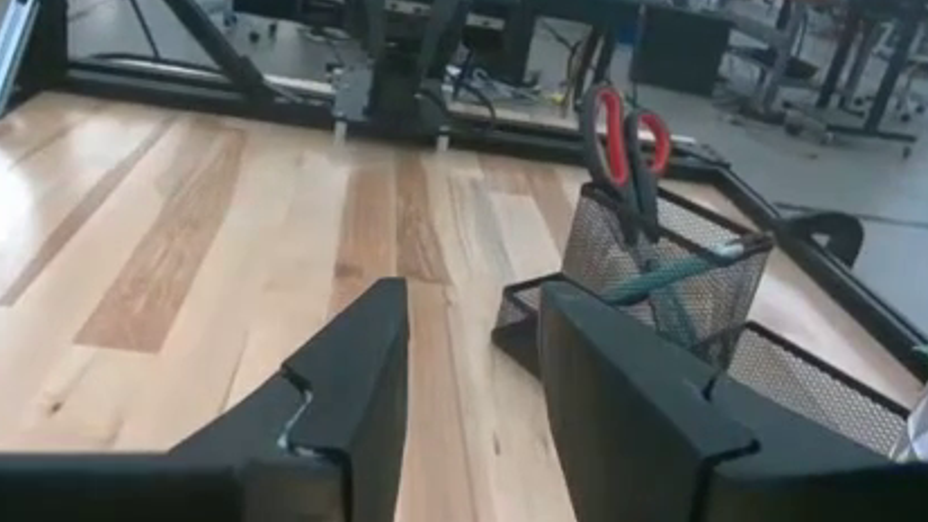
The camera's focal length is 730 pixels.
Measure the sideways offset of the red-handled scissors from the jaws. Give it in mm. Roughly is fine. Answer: Right 119 millimeters.
